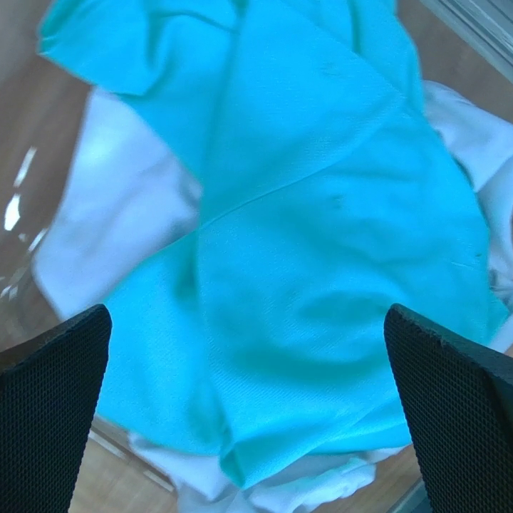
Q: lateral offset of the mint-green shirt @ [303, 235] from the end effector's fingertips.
0.023 metres right

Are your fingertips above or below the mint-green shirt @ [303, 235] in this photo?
below

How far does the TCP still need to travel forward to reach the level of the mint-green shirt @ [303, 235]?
0.053 metres

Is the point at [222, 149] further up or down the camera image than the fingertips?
up

